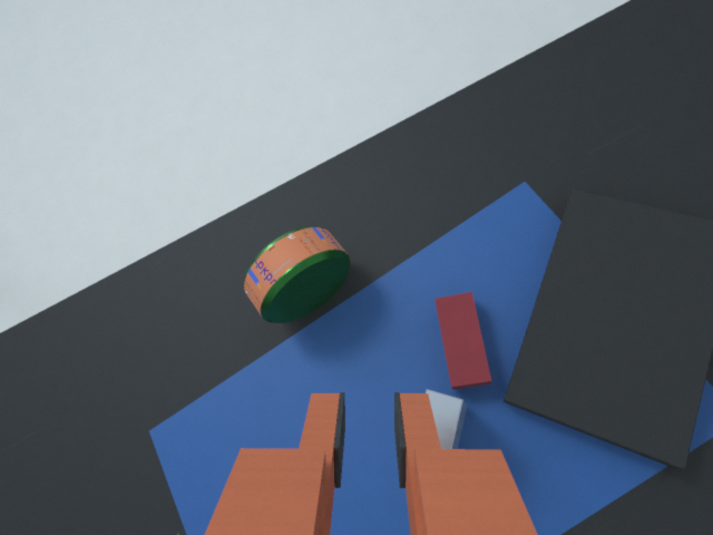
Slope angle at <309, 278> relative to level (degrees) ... 90
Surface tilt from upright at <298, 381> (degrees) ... 90
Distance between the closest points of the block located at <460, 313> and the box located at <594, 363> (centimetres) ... 1.2
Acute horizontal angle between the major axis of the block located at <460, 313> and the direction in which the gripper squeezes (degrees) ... 83
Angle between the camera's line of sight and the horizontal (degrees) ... 66
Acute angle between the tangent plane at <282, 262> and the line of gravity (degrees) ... 89
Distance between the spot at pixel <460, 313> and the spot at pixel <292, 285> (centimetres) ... 13.1
